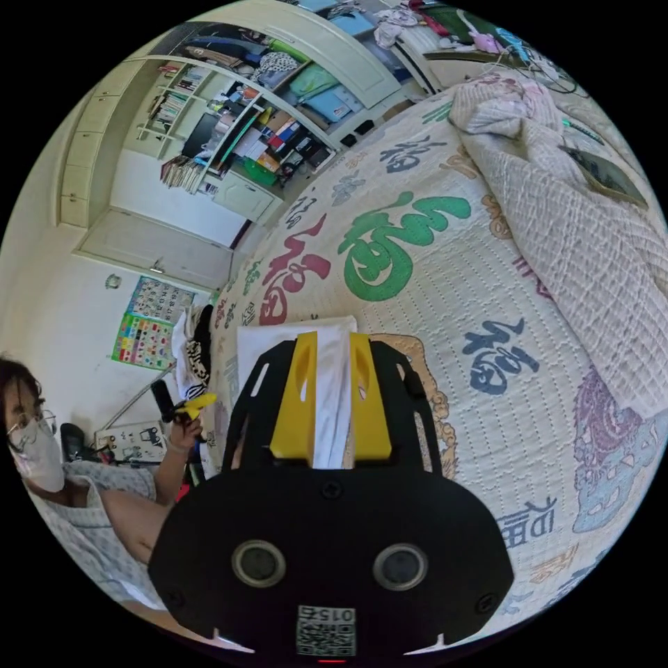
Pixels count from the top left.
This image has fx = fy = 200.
Input: distance from camera to the spot at (263, 193)?
a) 155.9 cm
b) 377.4 cm
c) 242.5 cm
Output: a) 155.9 cm
Input: how far away is the spot at (504, 303) from the spot at (188, 258)
a) 144.0 cm
b) 291.3 cm
c) 589.0 cm
d) 1191.3 cm
Output: b) 291.3 cm
Input: depth from camera for the spot at (188, 258)
a) 354.0 cm
b) 113.4 cm
c) 64.2 cm
d) 200.4 cm
Output: d) 200.4 cm
Input: Quick one: depth of the spot at (504, 303)?
a) 6.3 cm
b) 12.5 cm
Output: b) 12.5 cm
Input: Which of the spot at (410, 433) and the spot at (223, 255) is at the front, depth-wise?
a) the spot at (223, 255)
b) the spot at (410, 433)
Output: b) the spot at (410, 433)
Input: So how far away from us is the spot at (478, 278) in this picture?
a) 14.4 cm
b) 7.2 cm
Output: a) 14.4 cm
Input: Say the depth of the spot at (188, 339).
a) 42.1 cm
b) 99.8 cm
c) 64.8 cm
d) 27.4 cm
Output: c) 64.8 cm
